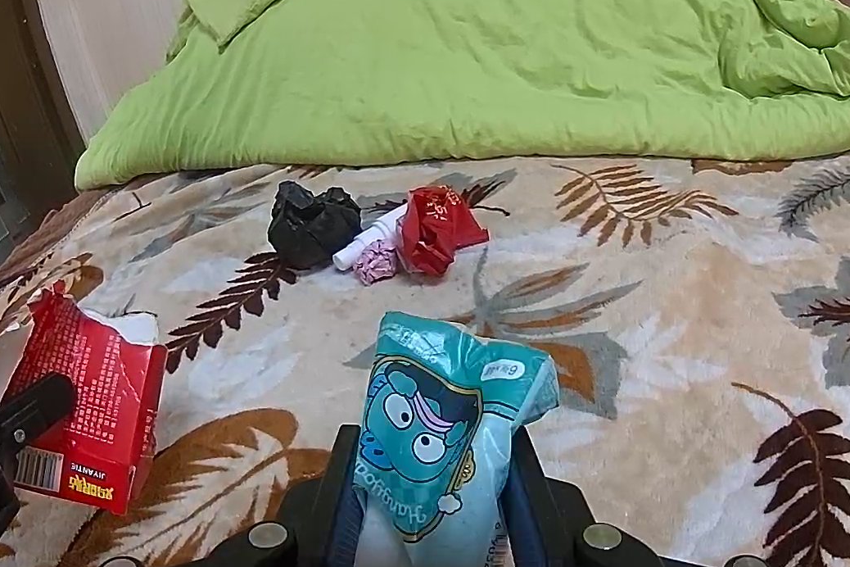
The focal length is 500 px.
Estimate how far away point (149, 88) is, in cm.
60.7
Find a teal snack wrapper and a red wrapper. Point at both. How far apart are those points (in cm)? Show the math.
Teal snack wrapper: pixel (448, 396), depth: about 10.9 cm
Red wrapper: pixel (439, 222), depth: about 33.8 cm
Offset in the image plane: about 7.8 cm
Depth offset = 33.8 - 10.9 = 22.9 cm
Straight-line distance = sqrt(offset in the image plane^2 + depth offset^2) = sqrt(7.8^2 + 22.9^2) = 24.2 cm
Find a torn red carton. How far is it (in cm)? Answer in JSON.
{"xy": [93, 459], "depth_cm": 16.3}
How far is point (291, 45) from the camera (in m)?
0.54
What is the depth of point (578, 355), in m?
0.26
